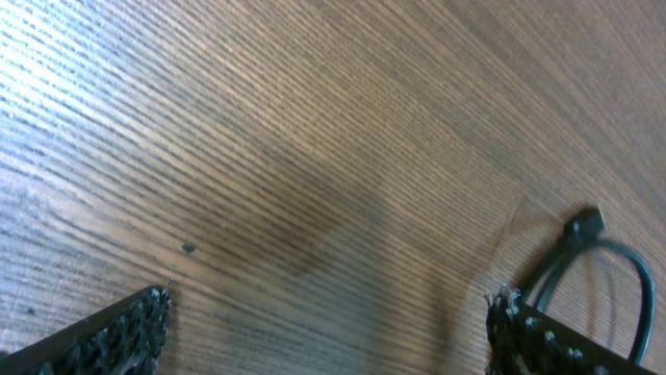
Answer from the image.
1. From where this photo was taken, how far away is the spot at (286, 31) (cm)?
11.3
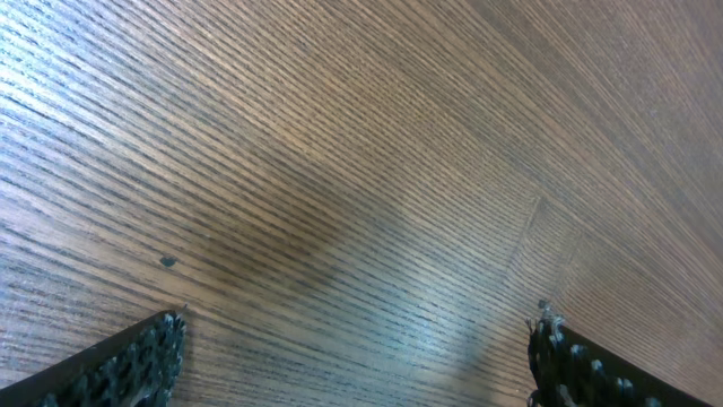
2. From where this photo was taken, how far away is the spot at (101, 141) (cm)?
9.1
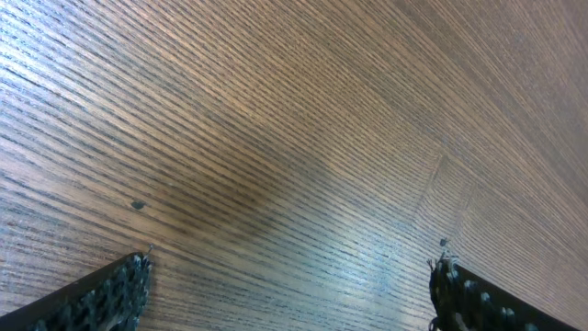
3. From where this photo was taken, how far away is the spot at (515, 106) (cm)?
19.6
